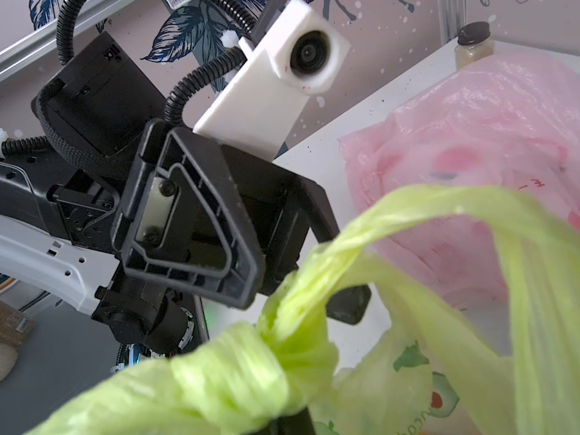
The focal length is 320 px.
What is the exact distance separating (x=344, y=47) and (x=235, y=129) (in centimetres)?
6.6

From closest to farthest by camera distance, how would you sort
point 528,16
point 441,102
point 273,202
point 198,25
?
point 273,202 → point 441,102 → point 198,25 → point 528,16

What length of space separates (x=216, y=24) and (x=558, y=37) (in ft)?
2.01

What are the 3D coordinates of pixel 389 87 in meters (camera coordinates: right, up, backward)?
(0.209, 0.259, -0.683)

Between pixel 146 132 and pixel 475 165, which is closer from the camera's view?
pixel 146 132

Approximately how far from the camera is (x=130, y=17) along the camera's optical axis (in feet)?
1.67

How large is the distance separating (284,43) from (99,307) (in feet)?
1.12

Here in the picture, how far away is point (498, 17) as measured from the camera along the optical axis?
2.162 feet

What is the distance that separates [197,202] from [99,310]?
0.30 metres

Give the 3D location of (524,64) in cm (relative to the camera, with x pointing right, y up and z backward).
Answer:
(31.9, 19.6, -44.7)

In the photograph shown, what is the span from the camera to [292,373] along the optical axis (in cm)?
8.4

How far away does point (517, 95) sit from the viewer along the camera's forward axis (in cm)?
45.8

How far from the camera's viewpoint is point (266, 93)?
15.7 cm

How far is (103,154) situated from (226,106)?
0.10 metres

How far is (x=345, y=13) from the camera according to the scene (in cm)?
64.8

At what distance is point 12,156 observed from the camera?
23.7 cm

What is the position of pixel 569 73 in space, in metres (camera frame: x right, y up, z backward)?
(0.354, 0.172, -0.419)

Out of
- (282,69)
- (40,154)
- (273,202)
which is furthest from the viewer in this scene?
(40,154)

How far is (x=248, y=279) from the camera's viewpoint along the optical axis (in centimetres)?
10.6

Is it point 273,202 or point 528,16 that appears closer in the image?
point 273,202

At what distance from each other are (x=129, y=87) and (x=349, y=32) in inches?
23.67

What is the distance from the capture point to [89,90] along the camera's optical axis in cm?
17.9
